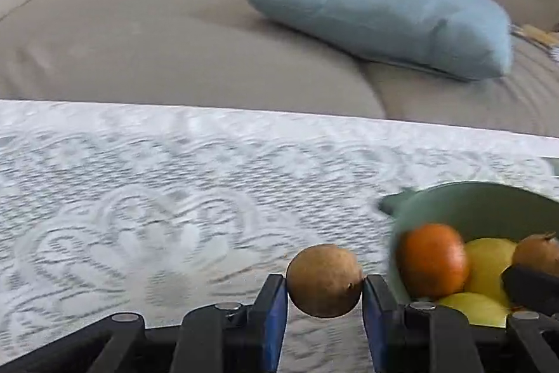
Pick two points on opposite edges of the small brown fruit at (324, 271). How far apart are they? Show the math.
Actual size ~ 2.4 cm
Endpoints: (324, 244), (324, 318)
Apparent size = 318 - 244 = 74 px
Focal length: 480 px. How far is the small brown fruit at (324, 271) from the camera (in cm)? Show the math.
Distance from the camera = focal length * actual size / apparent size = 480 * 2.4 / 74 = 15.6 cm
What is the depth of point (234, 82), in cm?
61.4
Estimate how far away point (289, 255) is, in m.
0.354
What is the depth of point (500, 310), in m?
0.254
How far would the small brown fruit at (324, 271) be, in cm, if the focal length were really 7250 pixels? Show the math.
Distance from the camera = focal length * actual size / apparent size = 7250 * 2.4 / 74 = 235.1 cm
